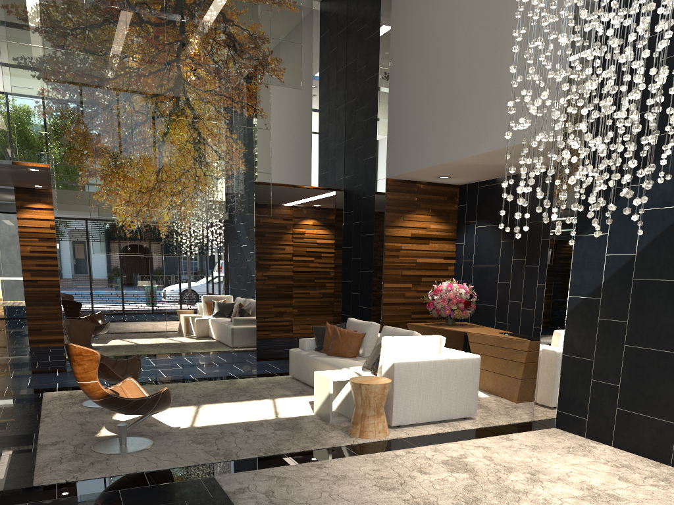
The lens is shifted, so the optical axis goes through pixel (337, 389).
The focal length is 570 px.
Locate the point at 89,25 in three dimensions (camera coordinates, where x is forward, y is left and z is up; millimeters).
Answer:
(6621, 2891, 4236)

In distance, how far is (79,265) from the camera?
7888mm

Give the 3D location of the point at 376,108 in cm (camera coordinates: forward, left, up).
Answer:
(824, -58, 407)

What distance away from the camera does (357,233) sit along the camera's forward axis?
29.7 feet

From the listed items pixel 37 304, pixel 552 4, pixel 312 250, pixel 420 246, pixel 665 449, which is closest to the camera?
pixel 552 4

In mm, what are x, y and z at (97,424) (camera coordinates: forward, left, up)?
(5474, 2314, -345)

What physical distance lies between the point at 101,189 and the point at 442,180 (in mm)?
4653

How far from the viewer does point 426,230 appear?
8.60 meters

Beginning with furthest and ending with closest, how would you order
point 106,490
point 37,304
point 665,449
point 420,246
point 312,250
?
point 312,250 > point 37,304 > point 420,246 > point 665,449 > point 106,490

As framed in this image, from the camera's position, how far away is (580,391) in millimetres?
5333

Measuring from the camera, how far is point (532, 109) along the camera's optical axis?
357cm

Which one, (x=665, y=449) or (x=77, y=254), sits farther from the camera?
(x=77, y=254)

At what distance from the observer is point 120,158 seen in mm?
7027

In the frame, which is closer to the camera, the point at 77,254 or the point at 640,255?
the point at 640,255

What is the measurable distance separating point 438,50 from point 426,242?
2581 millimetres

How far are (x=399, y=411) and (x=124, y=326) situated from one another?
15.8 feet

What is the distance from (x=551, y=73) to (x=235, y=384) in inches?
199

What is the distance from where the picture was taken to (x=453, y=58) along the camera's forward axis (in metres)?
6.62

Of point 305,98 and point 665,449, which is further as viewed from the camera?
point 305,98

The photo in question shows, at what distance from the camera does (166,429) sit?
17.5ft

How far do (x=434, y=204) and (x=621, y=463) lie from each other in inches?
208

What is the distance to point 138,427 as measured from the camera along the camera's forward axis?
17.7 ft

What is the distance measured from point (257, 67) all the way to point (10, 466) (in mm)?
5978
